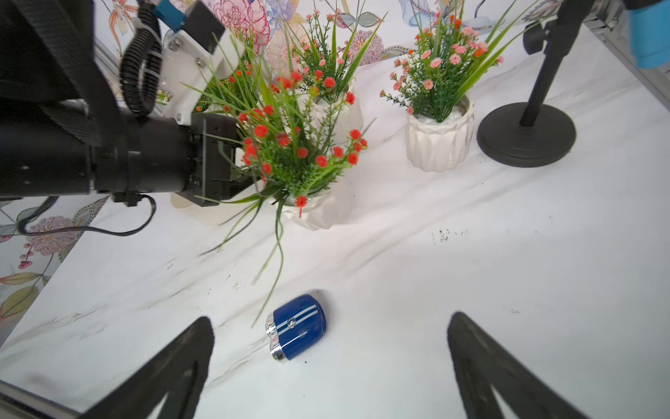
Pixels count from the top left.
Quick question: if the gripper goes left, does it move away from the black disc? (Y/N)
Y.
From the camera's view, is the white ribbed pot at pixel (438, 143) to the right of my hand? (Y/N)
Y.
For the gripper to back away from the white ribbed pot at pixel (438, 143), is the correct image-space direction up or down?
down
